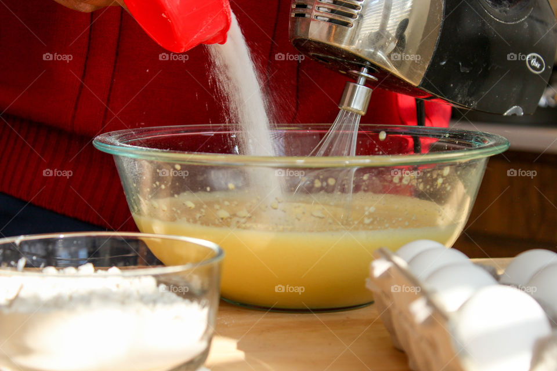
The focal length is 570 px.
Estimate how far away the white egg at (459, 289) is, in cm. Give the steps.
Endpoints: (434, 298), (482, 267)
True size ≈ 3.3 cm
Size in the image = sqrt((482 - 434)^2 + (298 - 267)^2) = 57 px
Depth = focal length * true size / size in the image = 570 * 3.3 / 57 = 33.0 cm
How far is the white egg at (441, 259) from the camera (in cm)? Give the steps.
Endpoints: (411, 272), (461, 252)
True size ≈ 3.4 cm
Size in the image = sqrt((461 - 411)^2 + (272 - 252)^2) = 54 px
Depth = focal length * true size / size in the image = 570 * 3.4 / 54 = 35.9 cm
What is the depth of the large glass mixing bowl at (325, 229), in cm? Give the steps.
Endpoints: (92, 143), (508, 143)
True size ≈ 33.9 cm
Size in the image = 508 - 92 = 416 px
Depth = focal length * true size / size in the image = 570 * 33.9 / 416 = 46.4 cm
